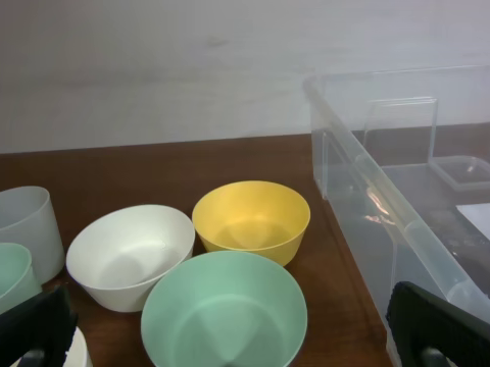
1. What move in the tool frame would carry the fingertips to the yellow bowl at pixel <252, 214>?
Right: 21 millimetres, then down: 135 millimetres, then forward: 270 millimetres
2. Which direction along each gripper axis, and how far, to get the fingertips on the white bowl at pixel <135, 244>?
Left: 110 millimetres, then down: 148 millimetres, then forward: 228 millimetres
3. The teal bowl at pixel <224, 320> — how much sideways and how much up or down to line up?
Left: 9 millimetres, then down: 155 millimetres
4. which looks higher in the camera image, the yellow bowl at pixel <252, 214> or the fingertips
The yellow bowl at pixel <252, 214>
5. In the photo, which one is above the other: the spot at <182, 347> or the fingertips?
The fingertips
